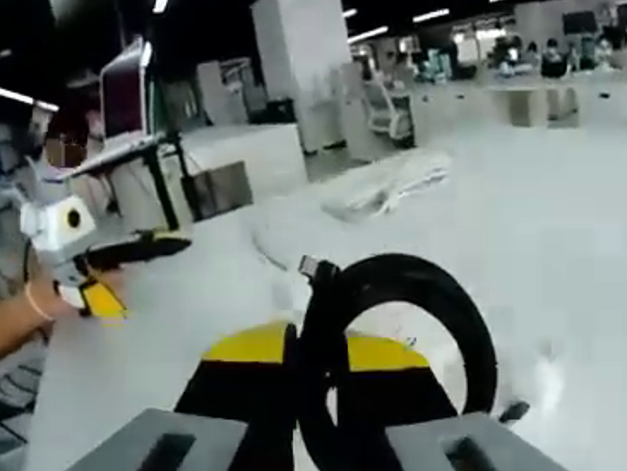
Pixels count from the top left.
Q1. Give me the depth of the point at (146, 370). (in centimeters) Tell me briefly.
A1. Relative to the camera, the point at (146, 370) sits at a depth of 31.1 cm.

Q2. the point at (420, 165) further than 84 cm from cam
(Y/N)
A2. N

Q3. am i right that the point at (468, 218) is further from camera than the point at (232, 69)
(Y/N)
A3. N

